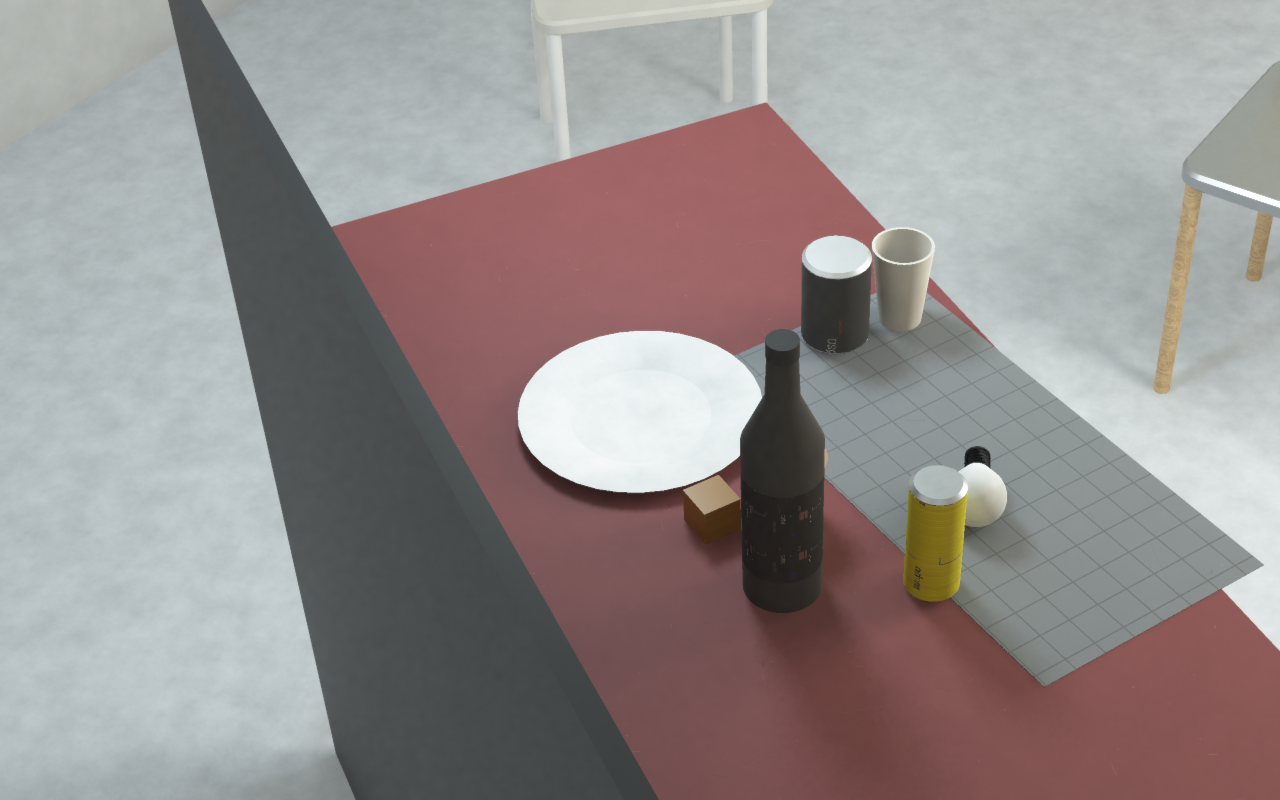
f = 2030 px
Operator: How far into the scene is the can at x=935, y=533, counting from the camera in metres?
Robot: 1.85
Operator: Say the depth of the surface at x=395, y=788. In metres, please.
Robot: 2.43
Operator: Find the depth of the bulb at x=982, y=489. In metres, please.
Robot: 1.95
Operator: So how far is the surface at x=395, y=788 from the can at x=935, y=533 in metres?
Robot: 0.87
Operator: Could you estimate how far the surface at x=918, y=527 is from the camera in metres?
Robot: 1.86
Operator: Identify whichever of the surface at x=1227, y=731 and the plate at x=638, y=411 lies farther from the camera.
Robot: plate at x=638, y=411
